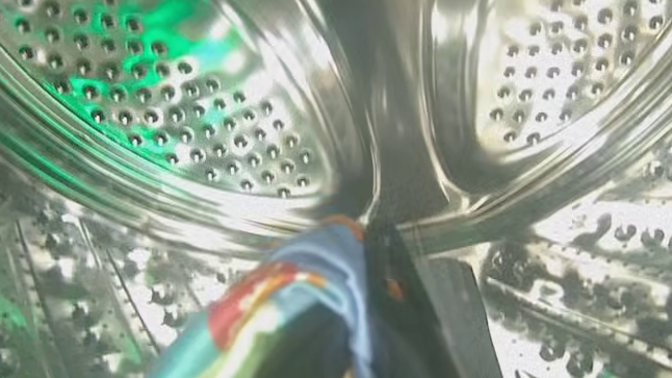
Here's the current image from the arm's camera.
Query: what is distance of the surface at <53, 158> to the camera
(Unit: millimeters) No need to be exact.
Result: Its depth is about 301mm.
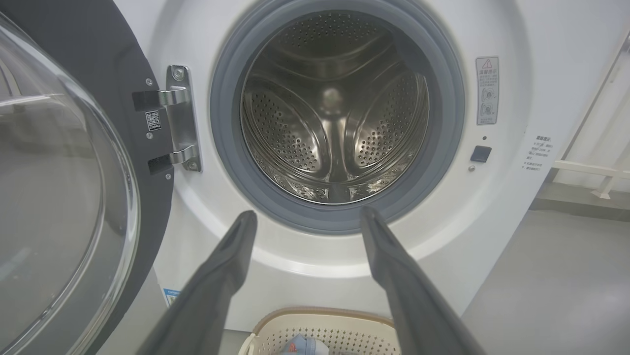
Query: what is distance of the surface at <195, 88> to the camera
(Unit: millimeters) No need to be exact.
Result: Its depth is about 310mm.
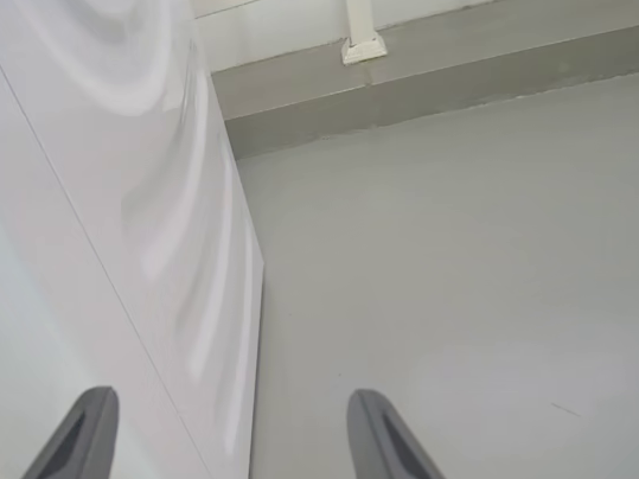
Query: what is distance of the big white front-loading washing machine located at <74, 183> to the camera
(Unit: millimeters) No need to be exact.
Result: Its depth is about 290mm.
